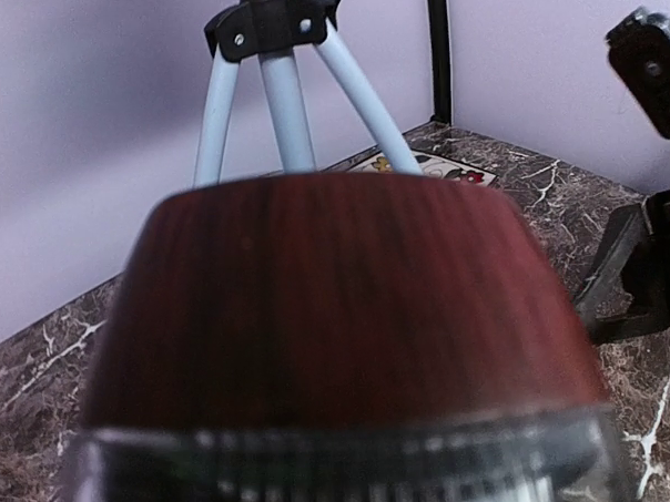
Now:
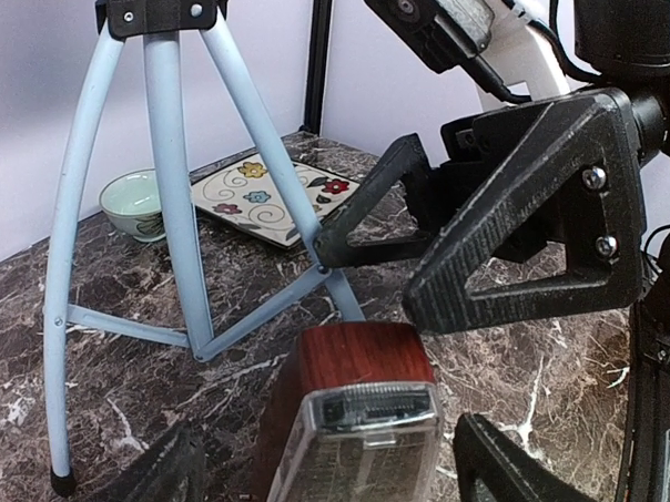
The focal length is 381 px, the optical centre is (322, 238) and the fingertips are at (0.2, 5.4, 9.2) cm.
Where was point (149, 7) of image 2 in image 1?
[258, 27]
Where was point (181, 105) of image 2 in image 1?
[305, 117]
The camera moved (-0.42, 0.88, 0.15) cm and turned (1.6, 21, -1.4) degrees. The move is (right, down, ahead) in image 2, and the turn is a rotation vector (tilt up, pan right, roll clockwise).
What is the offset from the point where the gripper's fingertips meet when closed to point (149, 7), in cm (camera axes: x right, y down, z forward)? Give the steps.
Match in image 1: (258, 27)
Lens distortion: too large to triangulate
Estimated depth ≈ 13.3 cm
Right of the camera ≈ -7.5 cm
Down from the camera ≈ -10.1 cm
Offset = (right, down, depth) - fingertips = (-7.5, -10.1, 13.3) - (0.2, 5.4, 9.2) = (-7.7, -15.5, 4.1) cm
Between the fingers? no
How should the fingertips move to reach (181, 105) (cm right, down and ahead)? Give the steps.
Match in image 1: (305, 117)
Lens distortion: too large to triangulate
Estimated depth ≈ 18.2 cm
Right of the camera ≈ -7.4 cm
Down from the camera ≈ -6.9 cm
Offset = (right, down, depth) - fingertips = (-7.4, -6.9, 18.2) - (0.2, 5.4, 9.2) = (-7.6, -12.3, 9.0) cm
Between the fingers? no
